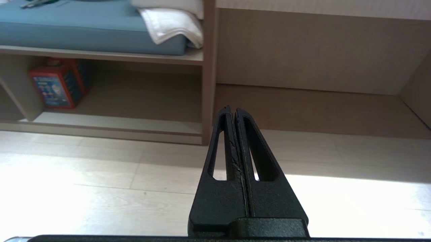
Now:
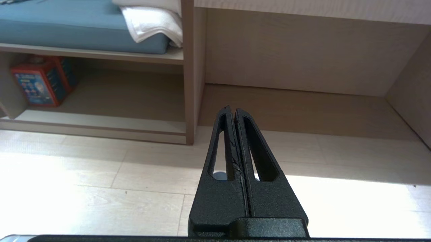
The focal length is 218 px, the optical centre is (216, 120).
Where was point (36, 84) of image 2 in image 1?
[53, 86]
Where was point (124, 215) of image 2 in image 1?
[145, 216]
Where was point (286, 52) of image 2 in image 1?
[299, 52]
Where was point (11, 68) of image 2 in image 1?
[29, 71]
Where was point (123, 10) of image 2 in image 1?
[142, 12]
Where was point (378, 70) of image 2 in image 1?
[392, 68]
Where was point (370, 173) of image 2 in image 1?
[388, 172]
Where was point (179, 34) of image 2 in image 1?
[198, 35]
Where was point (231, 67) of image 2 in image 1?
[243, 67]
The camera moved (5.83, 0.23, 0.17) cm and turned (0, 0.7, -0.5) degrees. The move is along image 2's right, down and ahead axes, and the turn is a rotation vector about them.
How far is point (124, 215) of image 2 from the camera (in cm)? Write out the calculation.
Match in image 1: (145, 216)
Lens distortion: small
Corrected for the turn = (145, 216) rotated by (0, -0.7, 0.5) degrees = (141, 216)
Disparity in x = 141 - 124 = 17 px
Pixels from centre = 141 - 216 = -75 px
Depth = (focal length × move right - pixels from centre × move ahead) / disparity = (218 × 5.83 - (-75) × 0.17) / 17 = (1270.94 - (-12.75)) / 17 = 1283.69 / 17 = 75.5 cm
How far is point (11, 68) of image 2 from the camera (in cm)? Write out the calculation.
Match in image 1: (29, 71)
Lens distortion: small
Corrected for the turn = (29, 71) rotated by (0, -0.7, 0.5) degrees = (25, 69)
Disparity in x = 25 - 11 = 14 px
Pixels from centre = 25 - 216 = -191 px
Depth = (focal length × move right - pixels from centre × move ahead) / disparity = (218 × 5.83 - (-191) × 0.17) / 14 = (1270.94 - (-32.47)) / 14 = 1303.41 / 14 = 93.1 cm
